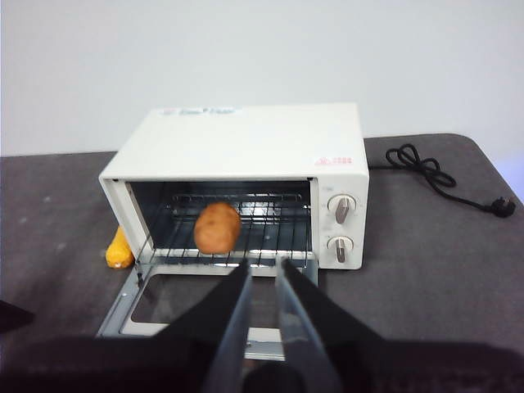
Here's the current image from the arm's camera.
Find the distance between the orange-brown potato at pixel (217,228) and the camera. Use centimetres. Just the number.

50.7

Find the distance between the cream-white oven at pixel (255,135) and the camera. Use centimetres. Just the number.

55.7

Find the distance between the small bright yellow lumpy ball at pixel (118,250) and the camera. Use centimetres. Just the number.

62.3

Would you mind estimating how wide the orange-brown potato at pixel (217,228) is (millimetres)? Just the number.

64

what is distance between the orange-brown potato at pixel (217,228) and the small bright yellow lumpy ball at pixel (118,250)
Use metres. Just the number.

0.222

